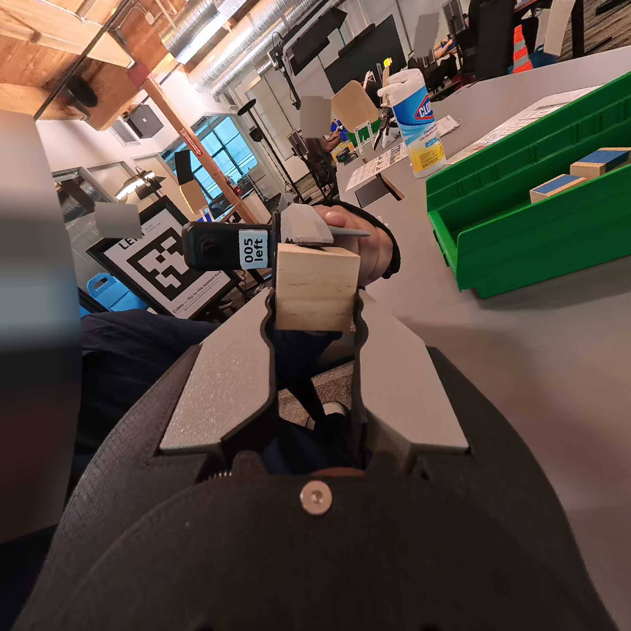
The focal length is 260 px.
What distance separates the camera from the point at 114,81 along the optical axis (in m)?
3.774

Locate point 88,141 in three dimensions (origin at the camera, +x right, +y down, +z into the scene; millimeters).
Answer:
(-3381, -2602, 3951)

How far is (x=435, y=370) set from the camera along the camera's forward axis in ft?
0.272

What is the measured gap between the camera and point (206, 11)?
10.444ft

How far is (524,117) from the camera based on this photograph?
25.49 inches

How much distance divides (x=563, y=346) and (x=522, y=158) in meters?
0.298

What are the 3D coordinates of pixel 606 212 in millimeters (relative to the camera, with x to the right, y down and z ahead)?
(256, -90, 233)

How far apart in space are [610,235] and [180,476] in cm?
37.6

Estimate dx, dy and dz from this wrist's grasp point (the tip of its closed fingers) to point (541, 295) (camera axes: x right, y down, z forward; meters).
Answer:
(0.241, -0.007, 0.130)

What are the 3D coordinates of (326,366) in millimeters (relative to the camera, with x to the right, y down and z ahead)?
(20, 95, 491)

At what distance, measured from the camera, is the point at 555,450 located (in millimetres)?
189

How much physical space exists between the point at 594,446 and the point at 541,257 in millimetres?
179

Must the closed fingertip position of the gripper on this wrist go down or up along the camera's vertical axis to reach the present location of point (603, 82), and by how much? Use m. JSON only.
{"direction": "up", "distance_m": 0.477}

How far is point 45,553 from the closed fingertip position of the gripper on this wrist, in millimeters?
293

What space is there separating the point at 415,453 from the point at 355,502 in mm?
21

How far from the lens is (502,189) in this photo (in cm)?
40.3

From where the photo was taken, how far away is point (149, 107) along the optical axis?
4.574 metres

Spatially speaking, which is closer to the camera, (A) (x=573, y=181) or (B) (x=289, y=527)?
(B) (x=289, y=527)

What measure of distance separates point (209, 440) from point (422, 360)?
6.7 cm

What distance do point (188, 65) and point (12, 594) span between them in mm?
6329

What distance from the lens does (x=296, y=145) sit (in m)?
3.524

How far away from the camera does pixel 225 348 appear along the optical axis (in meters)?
0.091

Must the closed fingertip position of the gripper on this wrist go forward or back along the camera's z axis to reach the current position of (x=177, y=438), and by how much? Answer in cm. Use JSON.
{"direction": "back", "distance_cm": 8.9}

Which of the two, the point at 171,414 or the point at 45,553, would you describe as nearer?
the point at 171,414

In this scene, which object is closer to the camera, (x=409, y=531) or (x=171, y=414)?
(x=409, y=531)

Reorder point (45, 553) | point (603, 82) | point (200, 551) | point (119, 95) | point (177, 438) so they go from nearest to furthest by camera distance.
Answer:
point (200, 551) → point (177, 438) → point (45, 553) → point (603, 82) → point (119, 95)

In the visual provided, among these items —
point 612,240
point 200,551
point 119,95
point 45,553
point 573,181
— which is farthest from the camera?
point 119,95
